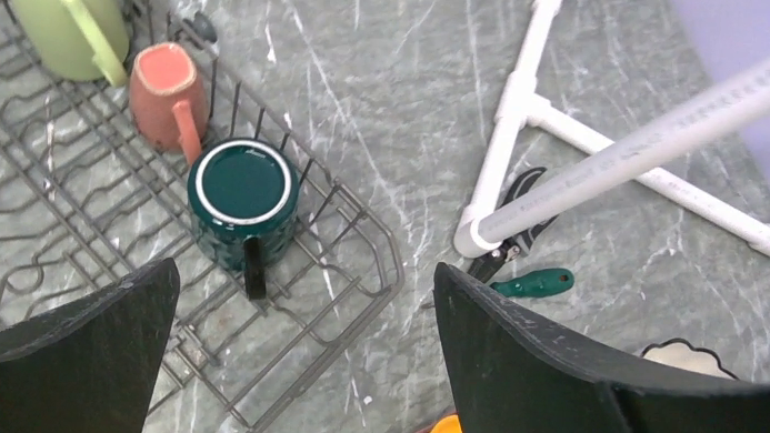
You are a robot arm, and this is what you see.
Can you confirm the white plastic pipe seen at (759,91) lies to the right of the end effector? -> Yes
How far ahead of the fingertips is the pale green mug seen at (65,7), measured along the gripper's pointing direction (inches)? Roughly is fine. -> Measured along the approach axis, the fingertips are short of the pale green mug seen at (65,7) by 11 in.
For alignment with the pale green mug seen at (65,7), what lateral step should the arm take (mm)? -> Laterally, the pale green mug seen at (65,7) lies away from the gripper tips by 198 mm left.
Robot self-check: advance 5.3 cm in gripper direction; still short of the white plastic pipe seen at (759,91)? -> Yes
